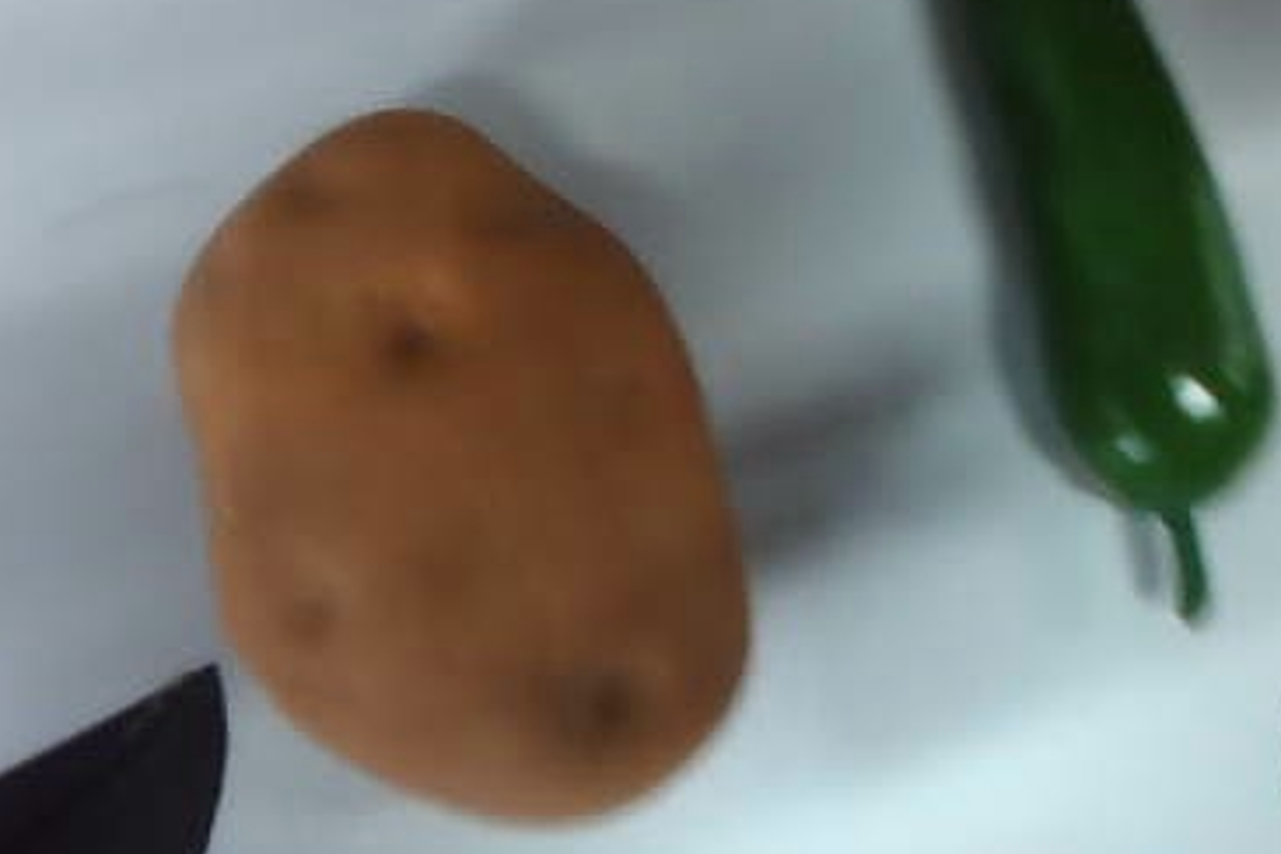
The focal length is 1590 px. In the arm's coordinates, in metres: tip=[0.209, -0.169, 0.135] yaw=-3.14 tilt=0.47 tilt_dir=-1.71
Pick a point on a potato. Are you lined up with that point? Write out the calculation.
Potato: at (463, 470)
Where the gripper would land: (738, 681)
Gap right in the picture ≈ -0.030 m
Gap up in the picture ≈ 0.023 m
Picture right, in the arm's axes = (cos(yaw), sin(yaw)) = (cos(-3.14), sin(-3.14)) = (-1.000, -0.002)
Picture up, in the arm's axes = (-sin(yaw), cos(yaw)) = (0.002, -1.000)
Move = gap right * picture right + gap up * picture up = -0.030 * (-1.000, -0.002) + 0.023 * (0.002, -1.000) = (0.030, -0.023) m
Target = tip + move = (0.209, -0.169) + (0.030, -0.023) = (0.239, -0.192) m
Length of the move = sqrt(0.030^2 + (-0.023)^2) = 0.038 m
Lined up (within 0.02 m)? 0.038 >= 0.02, so no
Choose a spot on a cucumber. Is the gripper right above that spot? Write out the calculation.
Cucumber: at (1055, 117)
Where the gripper would land: (738, 681)
Gap right in the picture ≈ 0.045 m
Gap up in the picture ≈ 0.075 m
Picture right, in the arm's axes = (cos(yaw), sin(yaw)) = (cos(-3.14), sin(-3.14)) = (-1.000, -0.002)
Picture up, in the arm's axes = (-sin(yaw), cos(yaw)) = (0.002, -1.000)
Move = gap right * picture right + gap up * picture up = 0.045 * (-1.000, -0.002) + 0.075 * (0.002, -1.000) = (-0.045, -0.075) m
Target = tip + move = (0.209, -0.169) + (-0.045, -0.075) = (0.164, -0.244) m
Length of the move = sqrt((-0.045)^2 + (-0.075)^2) = 0.087 m
Lined up (within 0.02 m)? 0.087 >= 0.02, so no
